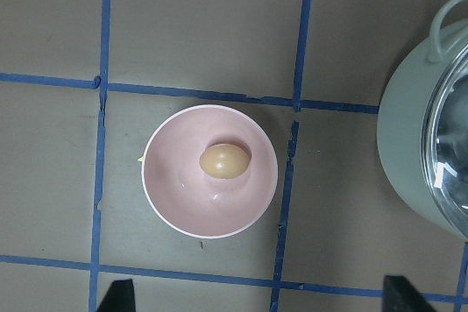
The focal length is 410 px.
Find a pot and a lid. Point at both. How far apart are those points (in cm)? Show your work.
Pot: at (441, 107), depth ~ 36.9 cm
Lid: at (462, 141), depth ~ 45.9 cm
Gap in the image plane ~ 7.8 cm
Depth gap = 45.9 - 36.9 = 9.0 cm
Distance = sqrt(gap in the image plane**2 + depth gap**2) = sqrt(7.8**2 + 9.0**2) = 11.9 cm
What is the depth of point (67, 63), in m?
0.493
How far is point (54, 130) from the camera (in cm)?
50.6
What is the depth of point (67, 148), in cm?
50.9
